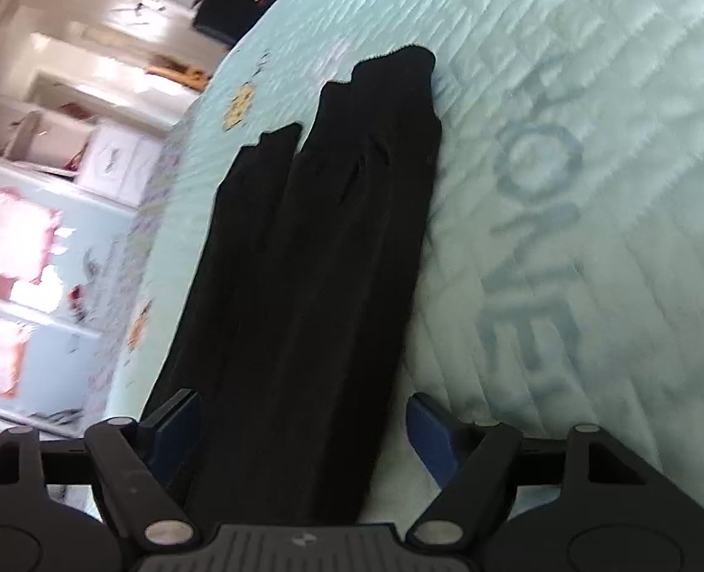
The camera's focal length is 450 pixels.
Q: I want to know how far pixel column 51, row 133 is from the camera. In m, please.
A: 2.41 m.
Q: Next, the distance between pixel column 50, row 425 and pixel column 11, row 163. In m, please.
A: 1.50 m.
Q: Which is the far one, pixel column 652, row 8 or pixel column 146, row 155?
A: Pixel column 146, row 155.
